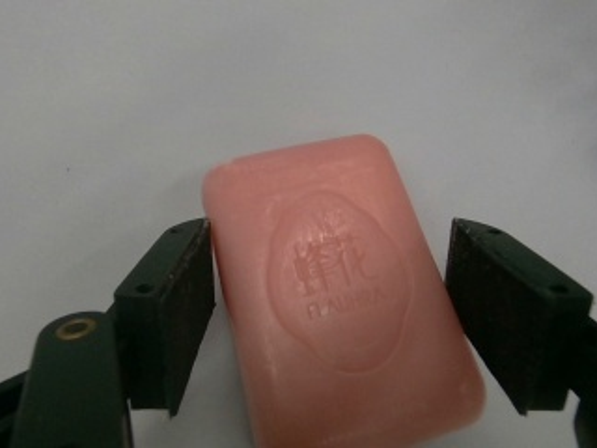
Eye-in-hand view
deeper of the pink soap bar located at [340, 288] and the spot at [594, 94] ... the spot at [594, 94]
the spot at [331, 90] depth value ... 150 mm
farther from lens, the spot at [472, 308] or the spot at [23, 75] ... the spot at [23, 75]
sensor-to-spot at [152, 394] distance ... 68 mm
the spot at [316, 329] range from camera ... 79 mm
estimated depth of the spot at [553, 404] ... 70 mm
